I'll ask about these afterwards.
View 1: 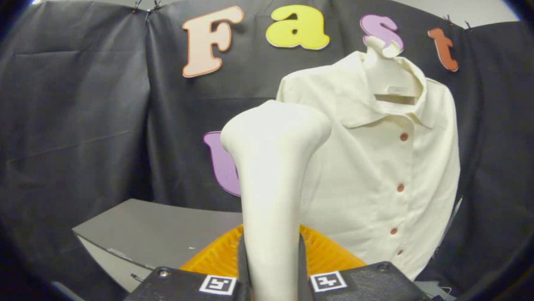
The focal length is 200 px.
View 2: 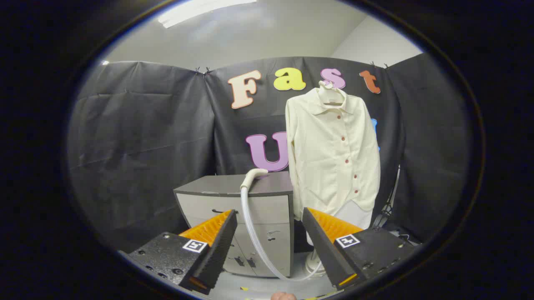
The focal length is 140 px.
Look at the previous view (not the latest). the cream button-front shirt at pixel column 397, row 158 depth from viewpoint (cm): 27.0
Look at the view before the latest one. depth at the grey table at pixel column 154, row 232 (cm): 39.6
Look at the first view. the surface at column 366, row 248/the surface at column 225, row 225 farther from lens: surface at column 225, row 225
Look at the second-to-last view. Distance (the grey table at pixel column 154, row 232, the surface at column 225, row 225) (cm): 18.9
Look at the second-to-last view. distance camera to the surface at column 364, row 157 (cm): 27.6
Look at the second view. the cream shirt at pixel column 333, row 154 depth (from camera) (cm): 48.6
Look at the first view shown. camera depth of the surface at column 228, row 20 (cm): 61.5
